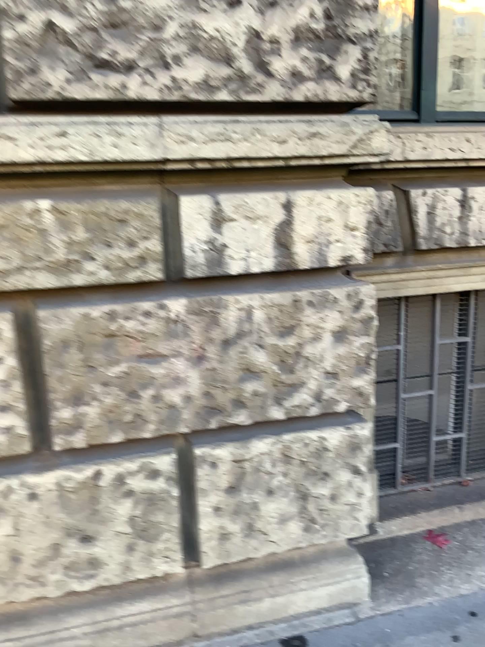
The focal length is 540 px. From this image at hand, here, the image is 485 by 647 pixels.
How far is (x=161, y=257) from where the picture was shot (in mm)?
1666

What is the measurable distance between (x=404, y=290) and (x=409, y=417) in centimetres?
66

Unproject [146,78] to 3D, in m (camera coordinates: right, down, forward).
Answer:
(-0.27, -0.67, 1.52)

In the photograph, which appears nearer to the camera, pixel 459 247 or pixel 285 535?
pixel 285 535

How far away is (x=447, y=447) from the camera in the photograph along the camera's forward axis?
8.69 feet

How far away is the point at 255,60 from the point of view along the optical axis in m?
1.57

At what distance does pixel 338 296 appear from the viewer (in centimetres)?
178

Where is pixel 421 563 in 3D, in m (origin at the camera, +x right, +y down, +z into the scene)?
(0.75, 1.03, 2.25)

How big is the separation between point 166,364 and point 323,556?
0.99 m

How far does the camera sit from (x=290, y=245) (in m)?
1.72

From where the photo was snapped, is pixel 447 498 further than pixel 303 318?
Yes

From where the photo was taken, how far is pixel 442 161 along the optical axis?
2.07 meters

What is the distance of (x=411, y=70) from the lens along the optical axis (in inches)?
93.6

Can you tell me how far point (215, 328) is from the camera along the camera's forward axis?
5.60ft

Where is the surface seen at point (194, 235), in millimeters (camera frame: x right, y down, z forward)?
(-143, -247, 1635)

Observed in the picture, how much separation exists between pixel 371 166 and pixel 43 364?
4.45ft

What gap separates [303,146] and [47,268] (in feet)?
2.75

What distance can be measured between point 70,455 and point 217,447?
1.55 ft

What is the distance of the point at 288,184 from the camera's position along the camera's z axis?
1.71 metres

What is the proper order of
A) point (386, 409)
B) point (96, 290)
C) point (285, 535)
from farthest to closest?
point (386, 409) → point (285, 535) → point (96, 290)

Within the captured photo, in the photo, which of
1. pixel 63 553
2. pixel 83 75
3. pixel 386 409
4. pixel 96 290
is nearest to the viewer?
pixel 83 75

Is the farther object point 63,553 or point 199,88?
point 63,553

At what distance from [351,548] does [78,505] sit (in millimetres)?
1140
